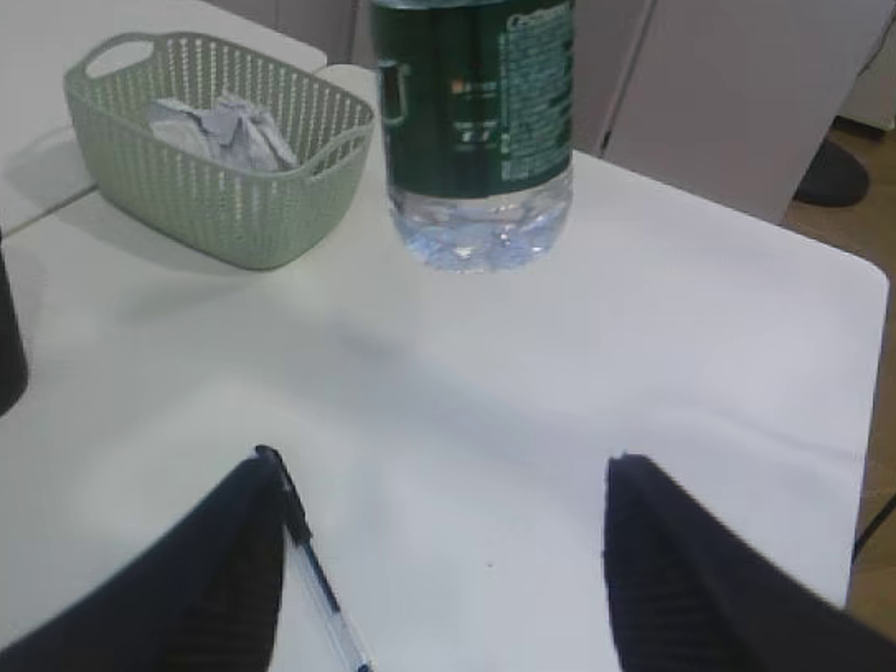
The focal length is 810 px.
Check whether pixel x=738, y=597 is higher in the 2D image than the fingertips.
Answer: no
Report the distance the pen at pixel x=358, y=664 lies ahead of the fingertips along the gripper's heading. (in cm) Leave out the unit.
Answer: 20.0
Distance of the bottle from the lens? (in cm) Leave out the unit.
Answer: 24.4
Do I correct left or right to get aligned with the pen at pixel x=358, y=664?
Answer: left
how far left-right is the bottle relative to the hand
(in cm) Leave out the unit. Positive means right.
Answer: +0.9
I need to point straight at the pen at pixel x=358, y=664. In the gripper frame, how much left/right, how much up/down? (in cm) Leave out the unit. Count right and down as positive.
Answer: [-3.9, +23.0]
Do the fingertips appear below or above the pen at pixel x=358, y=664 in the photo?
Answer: above
